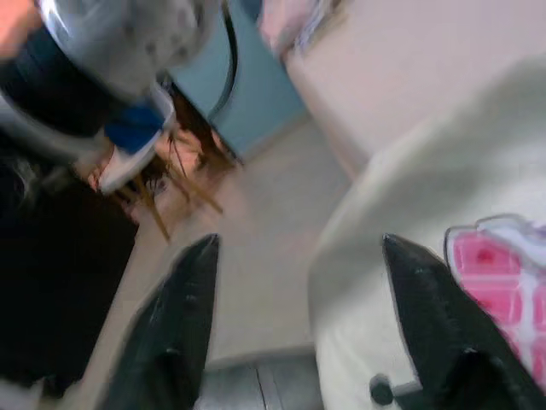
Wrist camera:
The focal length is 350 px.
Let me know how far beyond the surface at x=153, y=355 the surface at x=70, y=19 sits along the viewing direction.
7.6 cm

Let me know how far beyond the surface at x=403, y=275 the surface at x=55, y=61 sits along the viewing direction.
6.1 cm

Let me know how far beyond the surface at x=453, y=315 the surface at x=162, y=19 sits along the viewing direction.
7.8 cm

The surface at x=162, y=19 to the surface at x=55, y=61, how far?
5.2 cm

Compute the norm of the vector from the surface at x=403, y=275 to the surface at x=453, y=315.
2.1 cm

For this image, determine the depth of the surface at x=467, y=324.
7.0 cm

